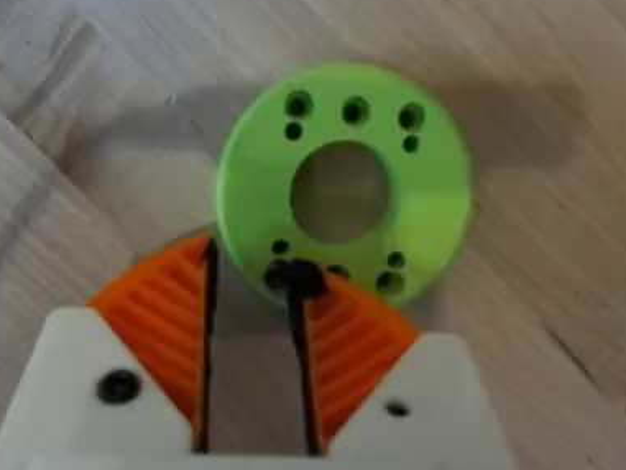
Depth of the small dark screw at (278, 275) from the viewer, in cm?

About 19.9 centimetres.

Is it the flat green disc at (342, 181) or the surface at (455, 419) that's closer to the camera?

The surface at (455, 419).

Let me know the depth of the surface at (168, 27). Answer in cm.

About 21.0 centimetres.

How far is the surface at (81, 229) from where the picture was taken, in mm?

About 215 millimetres.

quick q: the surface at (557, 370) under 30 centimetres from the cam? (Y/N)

Y.

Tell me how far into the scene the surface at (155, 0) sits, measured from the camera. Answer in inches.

About 8.2 inches.

